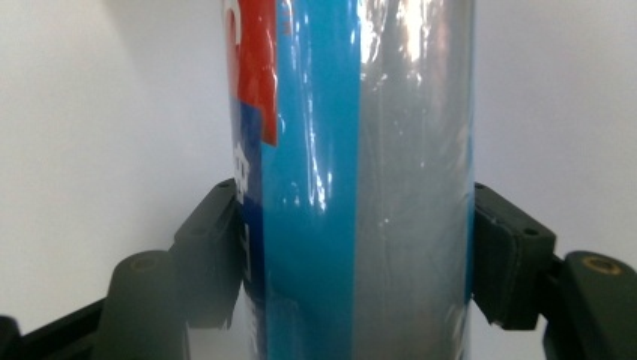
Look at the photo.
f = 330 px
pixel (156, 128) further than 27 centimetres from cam No
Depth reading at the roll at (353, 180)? 6.7 centimetres
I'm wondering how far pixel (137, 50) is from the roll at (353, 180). 20.8 centimetres
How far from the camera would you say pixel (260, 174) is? 6.9 centimetres
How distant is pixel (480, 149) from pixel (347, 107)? 14.5 centimetres
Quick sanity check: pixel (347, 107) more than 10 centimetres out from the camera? No
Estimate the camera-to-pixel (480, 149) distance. 18.2 centimetres
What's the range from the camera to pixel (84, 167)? 20.3 centimetres
